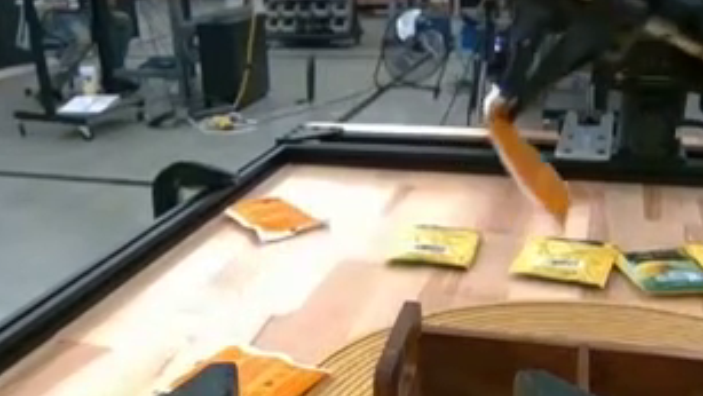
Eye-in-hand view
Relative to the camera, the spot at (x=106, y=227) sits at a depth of 277.5cm.
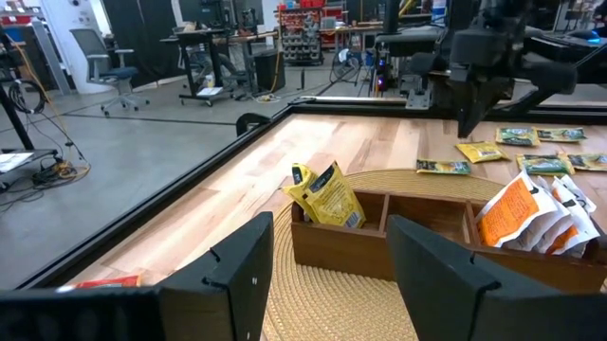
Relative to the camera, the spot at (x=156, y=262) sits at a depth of 30.8cm.
